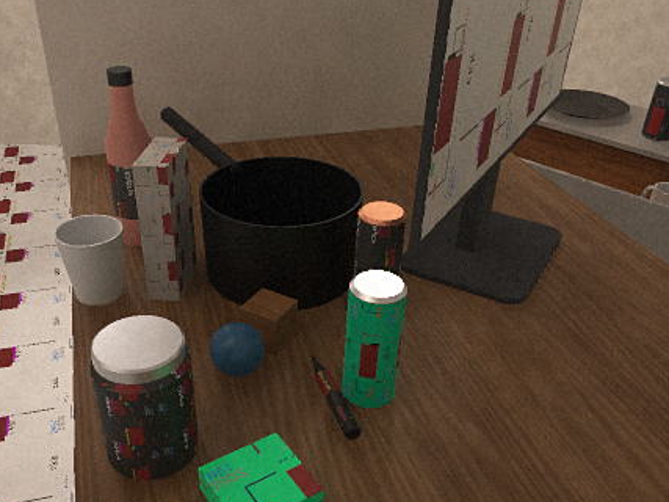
farther from camera: the box at <260, 491> than the ball at <237, 349>? (yes/no) Answer: no
Of the two, the point at <386, 217> and the point at <414, 267>, which one is farther back? Answer: the point at <414, 267>
depth from camera for the point at <60, 5> Answer: 105.6 centimeters
I need to know which is nearer the camera, the bottle at <124, 149> or the marker at <336, 402>. Answer: the marker
